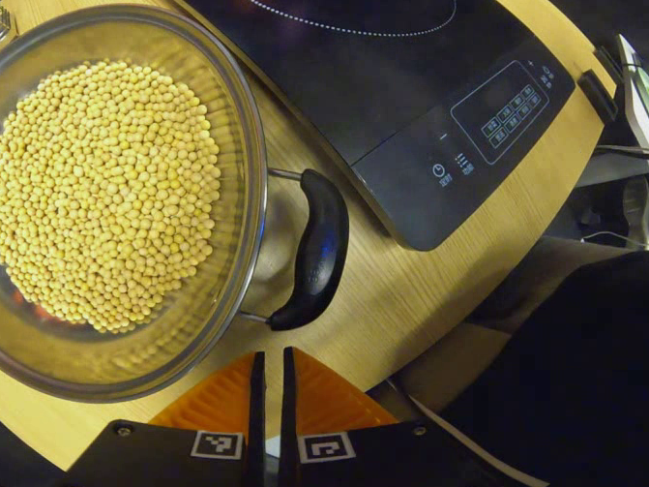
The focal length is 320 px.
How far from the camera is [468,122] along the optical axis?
15.9 cm

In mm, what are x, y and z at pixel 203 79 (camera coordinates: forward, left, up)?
(141, 65, 104)

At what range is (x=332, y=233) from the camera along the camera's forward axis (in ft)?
0.45

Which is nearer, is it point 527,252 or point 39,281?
point 39,281

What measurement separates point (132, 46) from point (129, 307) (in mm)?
189

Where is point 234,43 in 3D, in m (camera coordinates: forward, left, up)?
(0.136, 0.047, 0.129)

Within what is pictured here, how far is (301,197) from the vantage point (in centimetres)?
18.7

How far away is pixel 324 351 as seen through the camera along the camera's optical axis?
0.672 feet

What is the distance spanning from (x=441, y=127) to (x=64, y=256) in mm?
249

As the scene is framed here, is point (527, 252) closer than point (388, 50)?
No

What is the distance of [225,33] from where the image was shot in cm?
13.4

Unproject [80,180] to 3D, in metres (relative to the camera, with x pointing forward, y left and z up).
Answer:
(0.145, 0.150, 0.041)

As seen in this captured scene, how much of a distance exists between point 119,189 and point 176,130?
5.4 cm

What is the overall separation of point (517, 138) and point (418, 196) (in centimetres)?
9.4

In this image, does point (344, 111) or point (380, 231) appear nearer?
point (344, 111)

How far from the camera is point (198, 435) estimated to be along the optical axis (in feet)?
0.23

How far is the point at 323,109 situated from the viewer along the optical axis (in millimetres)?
145

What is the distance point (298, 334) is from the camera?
199 mm

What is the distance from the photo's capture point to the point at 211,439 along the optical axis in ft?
0.22

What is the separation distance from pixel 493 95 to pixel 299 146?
0.458ft

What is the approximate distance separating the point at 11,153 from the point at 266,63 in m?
0.19
